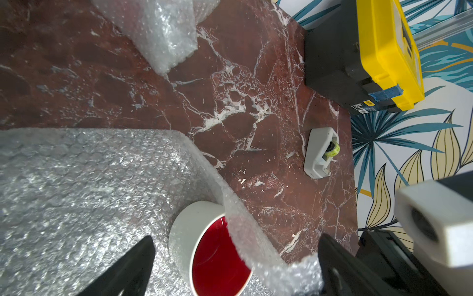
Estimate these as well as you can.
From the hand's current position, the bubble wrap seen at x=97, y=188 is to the left.
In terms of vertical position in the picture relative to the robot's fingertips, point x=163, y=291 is further down.
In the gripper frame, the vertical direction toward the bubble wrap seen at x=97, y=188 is down.
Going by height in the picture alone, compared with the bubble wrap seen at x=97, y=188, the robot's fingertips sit lower.
